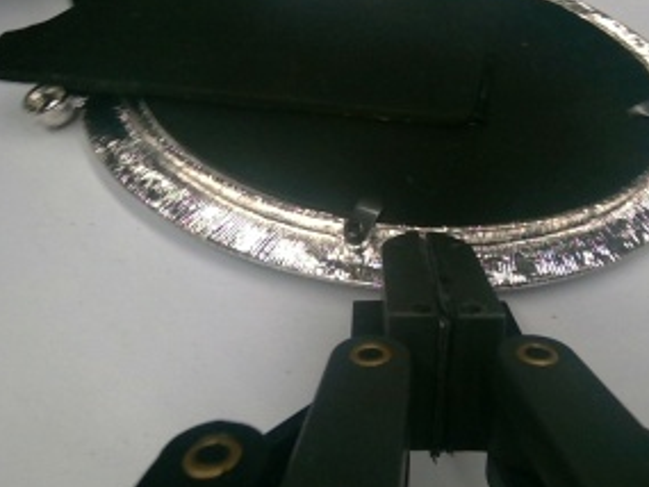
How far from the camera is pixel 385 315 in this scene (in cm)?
7.3

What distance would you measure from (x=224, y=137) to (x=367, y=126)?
0.035 metres

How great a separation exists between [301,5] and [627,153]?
0.112 meters

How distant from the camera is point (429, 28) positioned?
0.157 m

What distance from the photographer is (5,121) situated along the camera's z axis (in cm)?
15.1

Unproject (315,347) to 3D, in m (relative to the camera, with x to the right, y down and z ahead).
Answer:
(-0.002, 0.023, 0.110)

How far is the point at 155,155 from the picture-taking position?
0.375ft

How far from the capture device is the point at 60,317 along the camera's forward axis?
0.388 ft

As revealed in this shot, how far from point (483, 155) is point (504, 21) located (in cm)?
7.3

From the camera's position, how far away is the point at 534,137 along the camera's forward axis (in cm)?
11.9

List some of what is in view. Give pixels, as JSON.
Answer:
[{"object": "small metal ring", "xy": [46, 101]}]

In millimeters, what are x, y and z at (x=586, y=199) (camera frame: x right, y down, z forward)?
(58, -10, 103)

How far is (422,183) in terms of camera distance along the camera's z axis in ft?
0.358

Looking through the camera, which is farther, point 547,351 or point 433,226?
point 433,226

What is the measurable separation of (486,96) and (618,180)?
0.139 ft

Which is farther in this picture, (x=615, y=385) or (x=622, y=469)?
(x=615, y=385)

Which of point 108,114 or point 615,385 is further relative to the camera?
point 108,114

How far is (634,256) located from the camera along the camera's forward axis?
0.358ft
